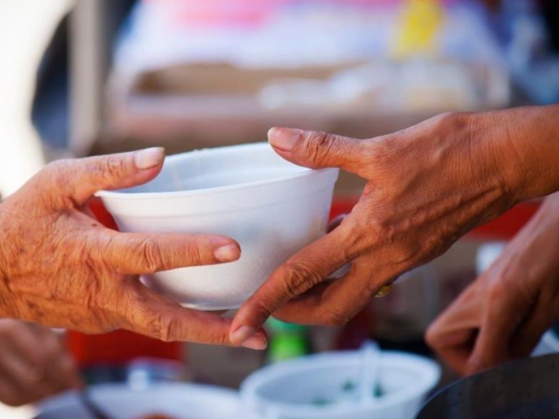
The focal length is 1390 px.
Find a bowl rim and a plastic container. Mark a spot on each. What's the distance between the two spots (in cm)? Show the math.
Bowl rim: at (214, 189), depth ≈ 71.9 cm
Plastic container: at (227, 210), depth ≈ 72.8 cm
Gap in the image plane ≈ 1.3 cm
Depth gap = 72.8 − 71.9 = 0.9 cm
Straight-line distance = √(gap in the image plane² + depth gap²) = √(1.3² + 0.9²) = 1.6 cm
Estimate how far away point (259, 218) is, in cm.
73.6
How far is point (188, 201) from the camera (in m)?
0.724
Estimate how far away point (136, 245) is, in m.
0.737
